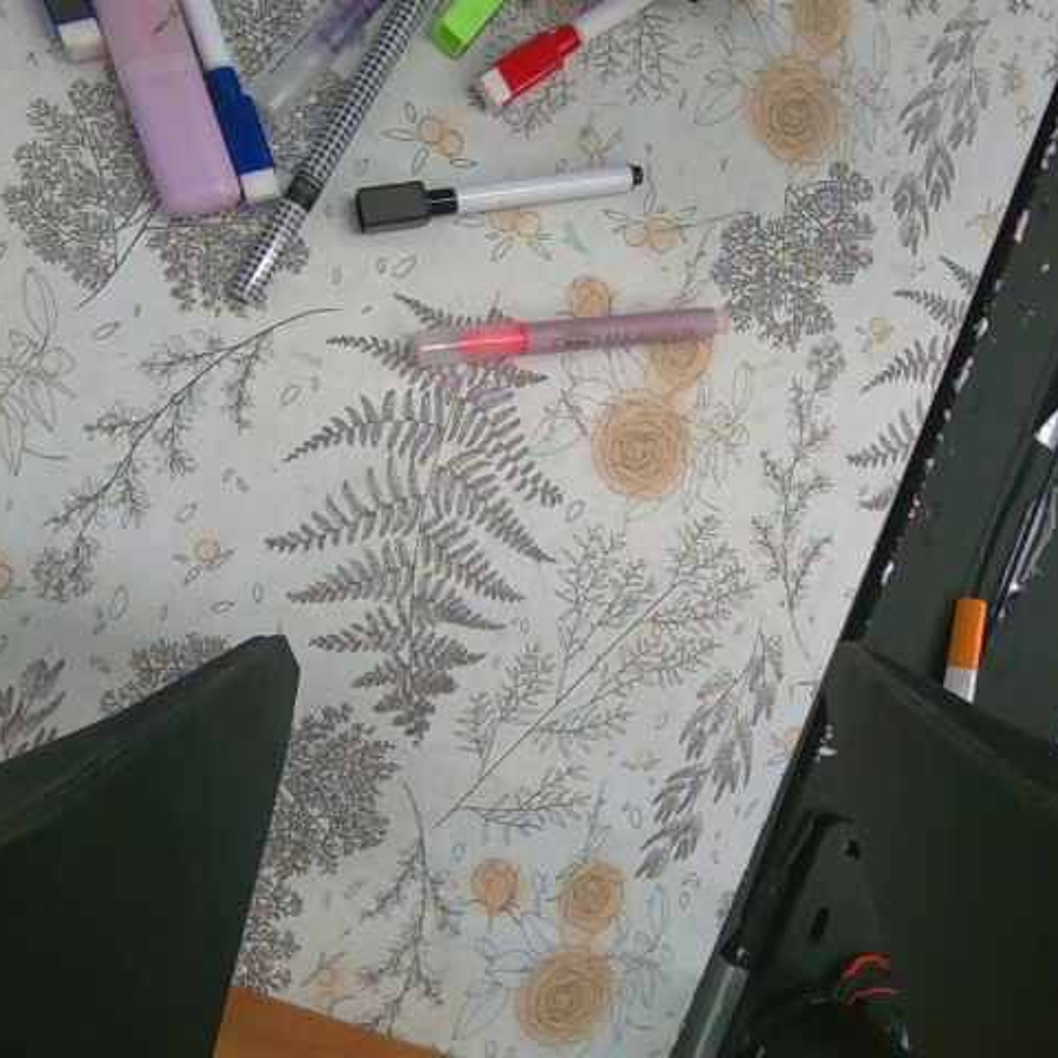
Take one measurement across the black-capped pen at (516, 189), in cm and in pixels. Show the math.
True size ≈ 10.6 cm
Edges: (356, 211), (643, 173)
Size in the image = √((643 − 356)² + (211 − 173)²) = 290 px
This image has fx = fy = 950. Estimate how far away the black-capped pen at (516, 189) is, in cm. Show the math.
Depth = focal length × true size / size in the image = 950 × 10.6 / 290 = 34.7 cm
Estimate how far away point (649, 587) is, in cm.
36.6
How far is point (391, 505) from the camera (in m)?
0.333
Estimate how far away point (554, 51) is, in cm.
32.9
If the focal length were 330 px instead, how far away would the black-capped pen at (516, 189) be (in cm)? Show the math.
Depth = focal length × true size / size in the image = 330 × 10.6 / 290 = 12.1 cm
